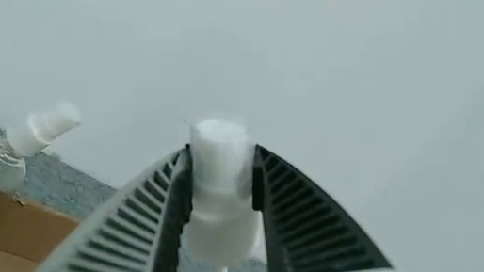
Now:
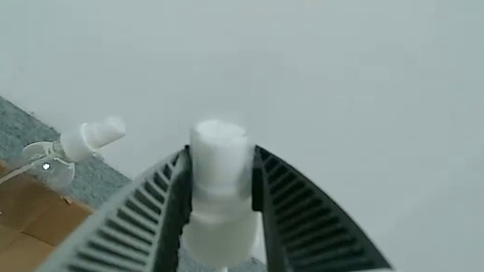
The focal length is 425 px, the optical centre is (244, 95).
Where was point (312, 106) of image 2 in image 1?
[276, 87]
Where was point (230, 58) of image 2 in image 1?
[188, 42]
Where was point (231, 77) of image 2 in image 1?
[191, 61]
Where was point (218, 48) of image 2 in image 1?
[175, 31]
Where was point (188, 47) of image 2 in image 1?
[143, 32]
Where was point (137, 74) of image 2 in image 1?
[89, 64]
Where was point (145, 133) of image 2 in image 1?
[103, 126]
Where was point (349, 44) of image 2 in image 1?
[309, 20]
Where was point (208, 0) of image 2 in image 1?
out of view
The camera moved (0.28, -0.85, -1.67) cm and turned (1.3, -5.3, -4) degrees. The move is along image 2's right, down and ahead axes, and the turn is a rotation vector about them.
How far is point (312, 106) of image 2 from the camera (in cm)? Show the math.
Match in image 1: (276, 87)
Lens distortion: small
Without the rotation = (276, 87) rotated by (-1.3, 5.3, 4) degrees = (316, 100)
Shift in y = 100 - 106 = -6 px, too small to triangulate
Depth by eye ≈ 54.0 cm
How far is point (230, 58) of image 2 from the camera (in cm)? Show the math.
Match in image 1: (188, 42)
Lens distortion: small
Without the rotation = (188, 42) rotated by (-1.3, 5.3, 4) degrees = (231, 50)
Shift in y = 50 - 58 = -8 px, too small to triangulate
Depth by eye ≈ 48.7 cm
